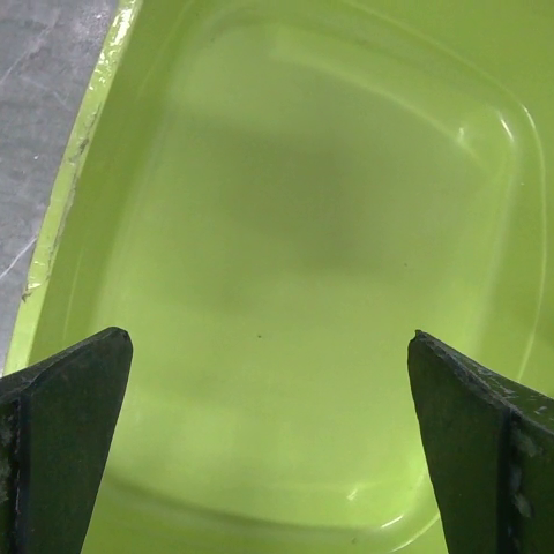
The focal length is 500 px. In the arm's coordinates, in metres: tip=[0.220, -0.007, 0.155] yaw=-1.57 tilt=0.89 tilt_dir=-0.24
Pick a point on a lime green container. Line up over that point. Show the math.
Lime green container: pixel (351, 172)
Where the gripper would land: (204, 302)
Gap right in the picture ≈ 0.090 m
Gap up in the picture ≈ 0.081 m
Picture right, in the arm's axes = (cos(yaw), sin(yaw)) = (cos(-1.57), sin(-1.57)) = (0.001, -1.000)
Picture up, in the arm's axes = (-sin(yaw), cos(yaw)) = (1.000, 0.001)
Move = gap right · picture right + gap up · picture up = 0.090 · (0.001, -1.000) + 0.081 · (1.000, 0.001) = (0.081, -0.090) m
New position = tip + move = (0.220, -0.007) + (0.081, -0.090) = (0.301, -0.097) m
Length of the move = √(0.081² + (-0.090)²) = 0.121 m
Lined up before the move (within 0.02 m)? 0.121 ≥ 0.02, so no
